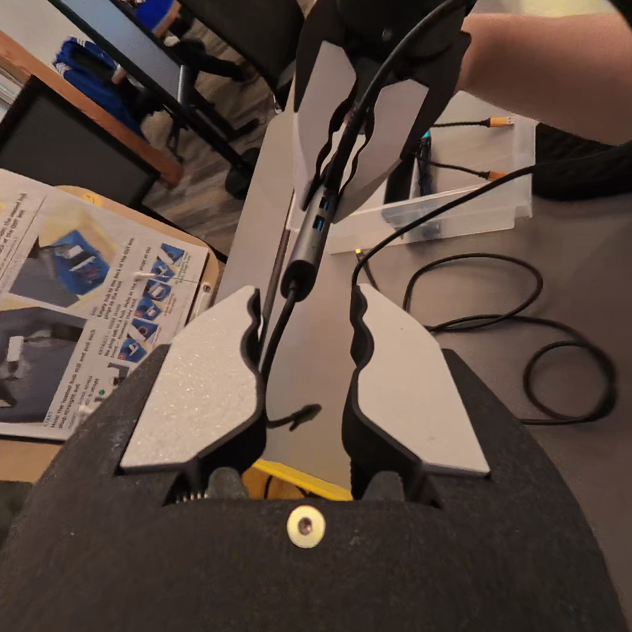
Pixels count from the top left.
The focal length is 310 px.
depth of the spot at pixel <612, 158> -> Close to 32.5 cm.
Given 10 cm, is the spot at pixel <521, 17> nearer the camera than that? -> No.
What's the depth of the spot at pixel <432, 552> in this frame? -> 4.8 cm.
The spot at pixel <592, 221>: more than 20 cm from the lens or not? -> Yes.
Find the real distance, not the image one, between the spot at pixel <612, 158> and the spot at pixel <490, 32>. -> About 20.5 cm, straight-line.
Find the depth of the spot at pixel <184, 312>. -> 43.6 cm or so.
